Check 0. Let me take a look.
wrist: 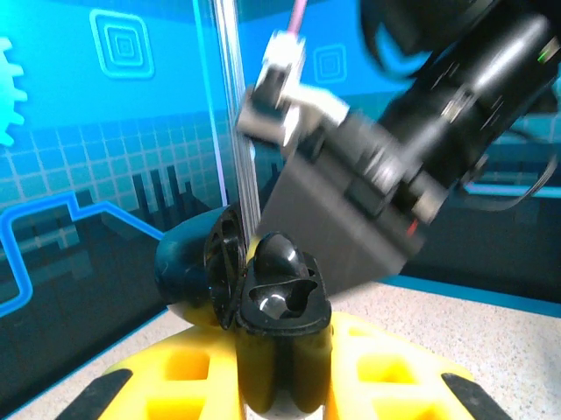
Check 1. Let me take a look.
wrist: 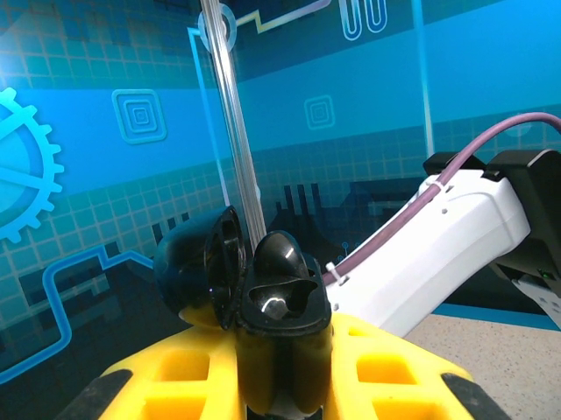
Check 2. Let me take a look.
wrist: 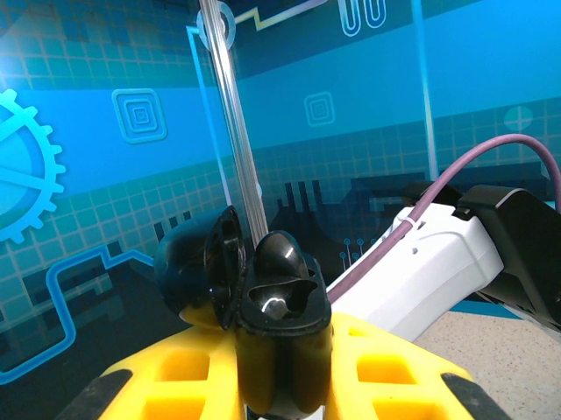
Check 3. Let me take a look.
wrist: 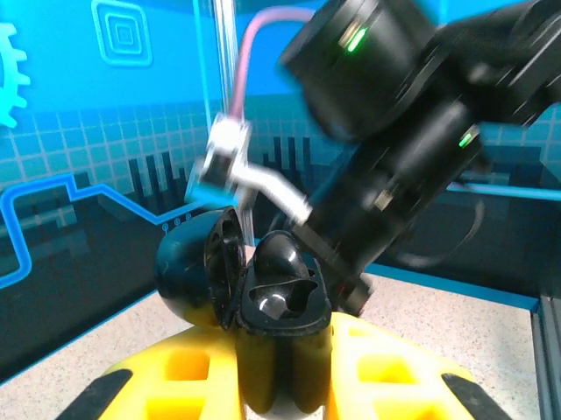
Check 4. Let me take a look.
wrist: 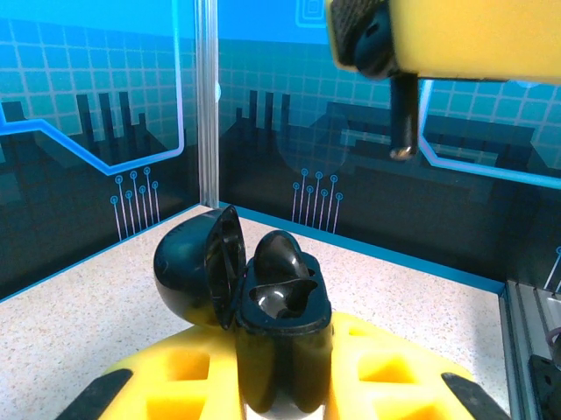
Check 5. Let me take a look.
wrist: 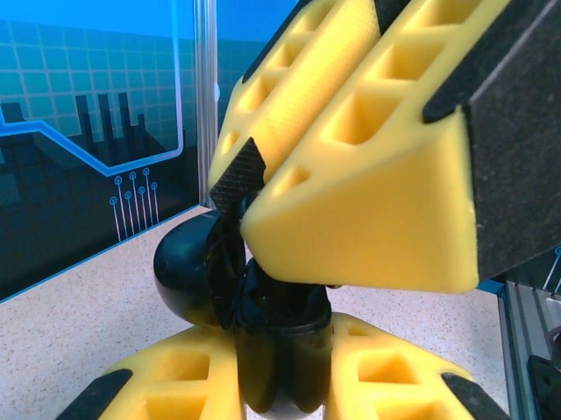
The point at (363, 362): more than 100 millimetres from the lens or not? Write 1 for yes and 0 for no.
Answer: 0
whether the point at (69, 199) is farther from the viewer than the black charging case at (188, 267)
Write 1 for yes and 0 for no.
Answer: 1
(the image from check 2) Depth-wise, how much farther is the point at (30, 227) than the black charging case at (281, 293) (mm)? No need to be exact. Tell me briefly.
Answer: Looks like 495 millimetres.
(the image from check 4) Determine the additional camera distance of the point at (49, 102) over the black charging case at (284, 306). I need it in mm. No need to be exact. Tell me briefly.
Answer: Around 473 millimetres, I think.
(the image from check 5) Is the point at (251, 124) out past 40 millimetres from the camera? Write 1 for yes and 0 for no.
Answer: 1
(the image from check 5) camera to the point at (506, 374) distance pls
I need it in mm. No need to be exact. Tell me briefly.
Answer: I'd say 466 millimetres.
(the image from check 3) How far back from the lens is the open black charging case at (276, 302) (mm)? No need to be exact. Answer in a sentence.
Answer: The camera is 74 millimetres from the open black charging case at (276, 302).
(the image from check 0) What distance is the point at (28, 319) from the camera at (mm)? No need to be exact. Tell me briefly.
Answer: About 535 millimetres from the camera.
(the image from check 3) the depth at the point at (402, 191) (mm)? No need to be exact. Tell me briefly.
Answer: It's about 188 millimetres away.
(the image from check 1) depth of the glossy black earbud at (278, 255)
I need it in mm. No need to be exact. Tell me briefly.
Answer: Close to 86 millimetres.
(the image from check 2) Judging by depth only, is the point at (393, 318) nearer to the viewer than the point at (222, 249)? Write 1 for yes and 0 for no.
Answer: 0
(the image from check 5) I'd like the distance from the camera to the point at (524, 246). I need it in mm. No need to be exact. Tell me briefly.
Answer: Approximately 61 millimetres.
